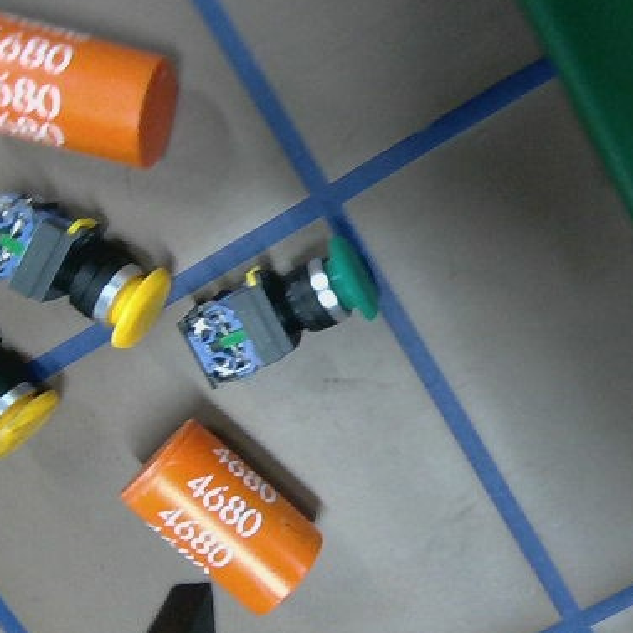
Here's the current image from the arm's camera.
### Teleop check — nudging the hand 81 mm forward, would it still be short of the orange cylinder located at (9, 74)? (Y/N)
Y

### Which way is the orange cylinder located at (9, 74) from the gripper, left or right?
left

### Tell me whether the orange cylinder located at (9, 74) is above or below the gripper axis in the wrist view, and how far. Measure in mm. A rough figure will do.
up by 131

